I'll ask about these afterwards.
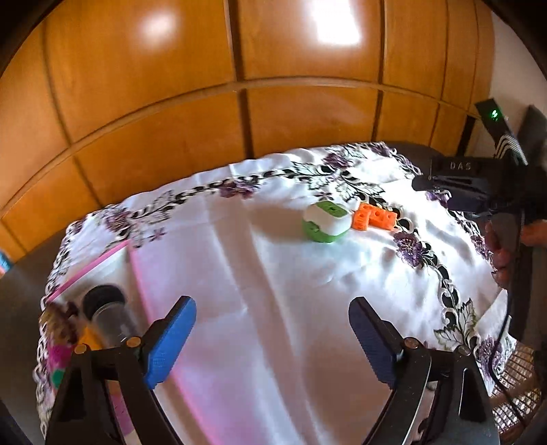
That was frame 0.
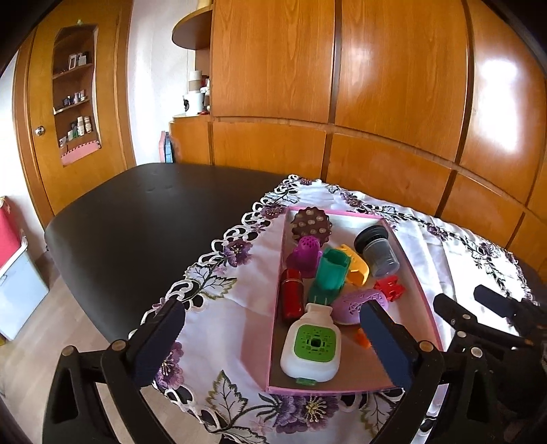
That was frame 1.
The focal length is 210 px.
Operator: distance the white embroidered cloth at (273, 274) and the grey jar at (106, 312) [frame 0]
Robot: Approximately 186mm.
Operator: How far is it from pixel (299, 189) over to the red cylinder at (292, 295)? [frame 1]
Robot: Approximately 333mm.
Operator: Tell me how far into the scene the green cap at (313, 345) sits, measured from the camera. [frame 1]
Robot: Approximately 166mm.
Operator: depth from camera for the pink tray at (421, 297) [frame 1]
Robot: Approximately 213mm.
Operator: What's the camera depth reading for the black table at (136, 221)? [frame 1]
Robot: Approximately 385mm.
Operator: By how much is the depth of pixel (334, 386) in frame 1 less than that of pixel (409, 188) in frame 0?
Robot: 175mm.
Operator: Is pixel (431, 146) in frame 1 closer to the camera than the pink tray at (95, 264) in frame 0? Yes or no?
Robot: No.
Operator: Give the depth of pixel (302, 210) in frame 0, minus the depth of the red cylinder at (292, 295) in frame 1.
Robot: 77mm.
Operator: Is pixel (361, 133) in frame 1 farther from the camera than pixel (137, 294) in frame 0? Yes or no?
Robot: Yes.
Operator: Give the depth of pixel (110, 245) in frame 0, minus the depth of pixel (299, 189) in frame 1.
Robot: -231mm.
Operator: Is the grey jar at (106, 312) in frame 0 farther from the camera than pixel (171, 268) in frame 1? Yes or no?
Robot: No.
